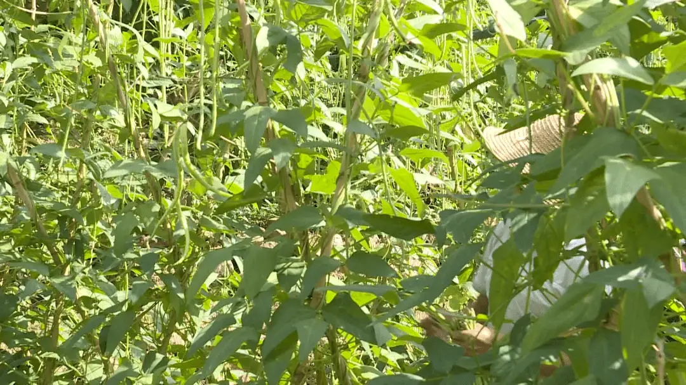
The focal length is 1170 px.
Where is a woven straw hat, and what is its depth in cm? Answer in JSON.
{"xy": [522, 139], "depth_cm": 345.5}
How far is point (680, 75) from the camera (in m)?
2.00
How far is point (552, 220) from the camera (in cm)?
219.4
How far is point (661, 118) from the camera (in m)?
2.11
